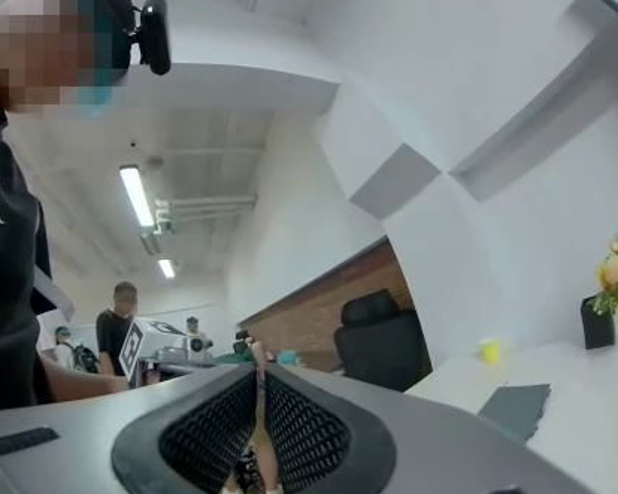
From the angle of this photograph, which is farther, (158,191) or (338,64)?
(158,191)

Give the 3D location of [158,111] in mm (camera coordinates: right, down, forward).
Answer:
(-1364, -1335, 1645)

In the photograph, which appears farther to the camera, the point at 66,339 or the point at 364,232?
the point at 66,339

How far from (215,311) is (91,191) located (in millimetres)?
3760

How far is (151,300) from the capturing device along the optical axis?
14.307 feet

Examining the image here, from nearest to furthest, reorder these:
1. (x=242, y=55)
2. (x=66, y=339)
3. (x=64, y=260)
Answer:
1. (x=242, y=55)
2. (x=66, y=339)
3. (x=64, y=260)

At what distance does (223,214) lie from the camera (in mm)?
2861

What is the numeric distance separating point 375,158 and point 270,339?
3.206 metres

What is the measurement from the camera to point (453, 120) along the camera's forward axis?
788mm

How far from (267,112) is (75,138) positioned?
2.069 m

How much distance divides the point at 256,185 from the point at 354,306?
2.064 metres

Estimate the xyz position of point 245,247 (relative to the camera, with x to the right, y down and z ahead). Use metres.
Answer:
(-1.010, -0.002, 3.484)

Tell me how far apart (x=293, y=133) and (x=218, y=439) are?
209.8cm

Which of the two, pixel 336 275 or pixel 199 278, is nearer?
pixel 336 275

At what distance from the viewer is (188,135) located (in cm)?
200.1

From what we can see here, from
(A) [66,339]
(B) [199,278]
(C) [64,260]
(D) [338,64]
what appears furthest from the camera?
(B) [199,278]

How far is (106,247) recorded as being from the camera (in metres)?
3.175

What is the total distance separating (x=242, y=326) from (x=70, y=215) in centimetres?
406.9

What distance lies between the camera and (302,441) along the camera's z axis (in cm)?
7.6

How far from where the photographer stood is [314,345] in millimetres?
2285

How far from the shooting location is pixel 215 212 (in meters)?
2.785

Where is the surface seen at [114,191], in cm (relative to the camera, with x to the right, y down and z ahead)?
(-256.2, -78.5, 225.9)

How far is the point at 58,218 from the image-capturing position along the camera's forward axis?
207.7 centimetres
